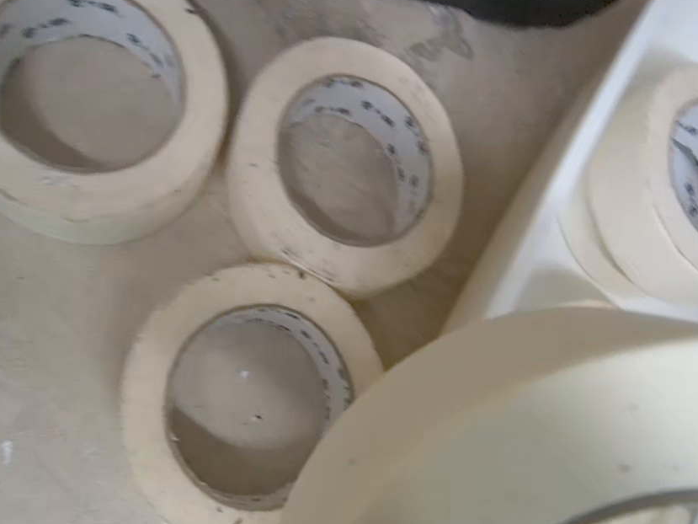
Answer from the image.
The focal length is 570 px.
Question: What depth does the camera see pixel <324, 61> at?
Answer: 28.0 cm

Question: Estimate the true distance between pixel <39, 168> and pixel <324, 61>.
Answer: 13.5 cm

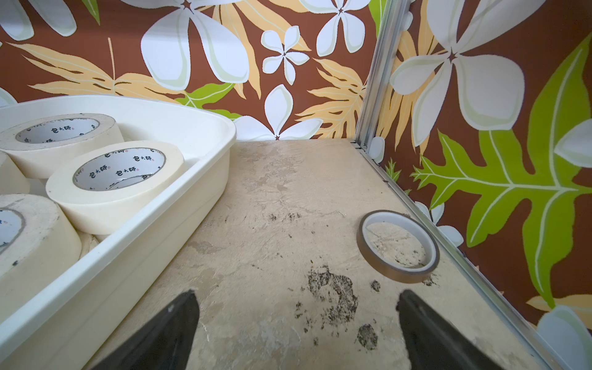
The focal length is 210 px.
Question: What depth does the camera see pixel <131, 349> at?
Answer: 6.4 cm

Question: Estimate the true distance between pixel <211, 159> and pixel <250, 158>.
Answer: 18.9 cm

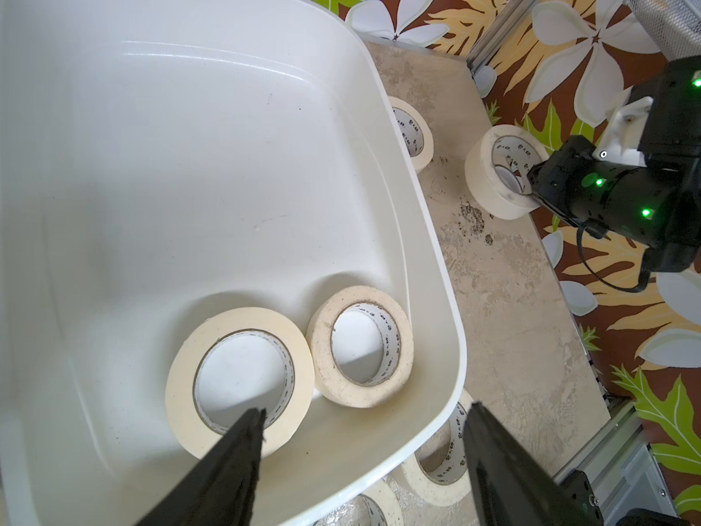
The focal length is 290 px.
Question: What depth does the camera see pixel <472, 69> at?
Answer: 67.5 cm

Question: Estimate the true distance between pixel <610, 485> and pixel <317, 449>.
Answer: 48.5 cm

